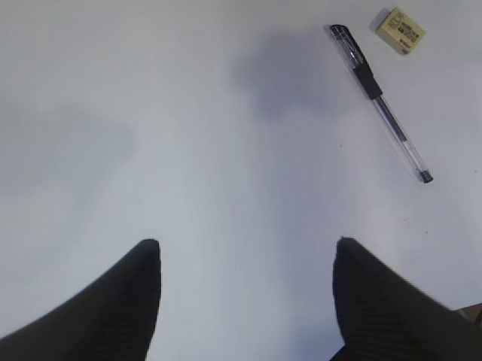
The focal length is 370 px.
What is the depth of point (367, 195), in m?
0.310
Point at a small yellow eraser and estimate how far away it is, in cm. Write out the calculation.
Pixel: (399, 30)
Opposite edges: (386, 19), (416, 45)
Apparent span = sqrt((416 - 386)^2 + (45 - 19)^2) = 40 px
True span: about 3.2 cm
Depth = focal length * true span / apparent span = 370 * 3.2 / 40 = 29.6 cm
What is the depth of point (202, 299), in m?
0.300
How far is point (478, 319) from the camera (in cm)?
31.7
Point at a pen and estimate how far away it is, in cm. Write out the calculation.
Pixel: (349, 48)
Opposite edges: (335, 25), (429, 182)
Apparent span = sqrt((429 - 335)^2 + (182 - 25)^2) = 183 px
True span: about 15.0 cm
Depth = focal length * true span / apparent span = 370 * 15.0 / 183 = 30.3 cm
